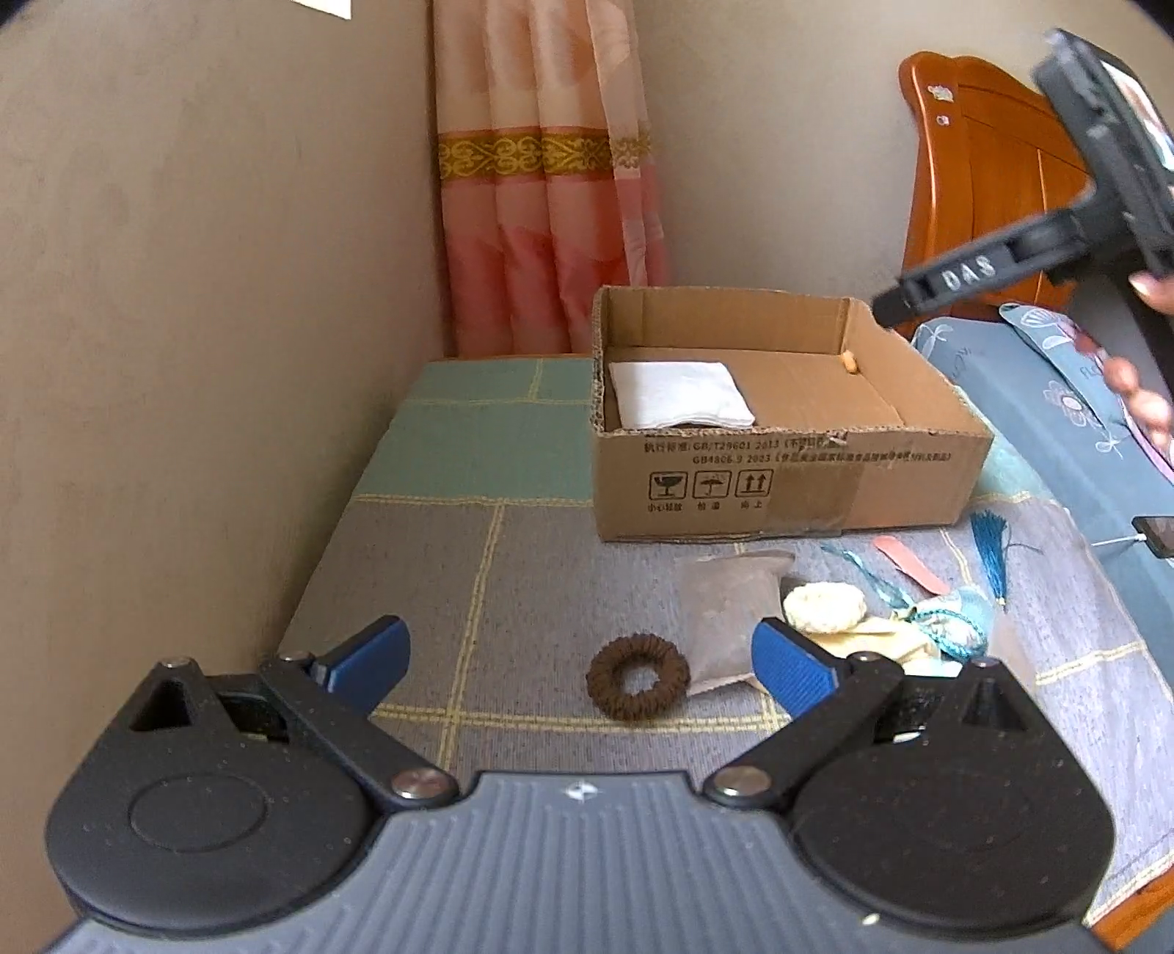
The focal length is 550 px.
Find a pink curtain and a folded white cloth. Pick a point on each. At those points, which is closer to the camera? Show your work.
Pink curtain: pixel (544, 220), depth ≈ 66.7 cm
Folded white cloth: pixel (679, 395), depth ≈ 39.6 cm
Comparison: 39.6 < 66.7
Answer: folded white cloth
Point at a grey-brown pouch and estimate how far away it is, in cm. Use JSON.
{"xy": [723, 613], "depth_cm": 25.3}
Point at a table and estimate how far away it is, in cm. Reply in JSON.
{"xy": [514, 572], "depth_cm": 30.6}
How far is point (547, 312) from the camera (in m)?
0.73
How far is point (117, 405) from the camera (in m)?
0.16
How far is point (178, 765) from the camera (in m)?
0.05
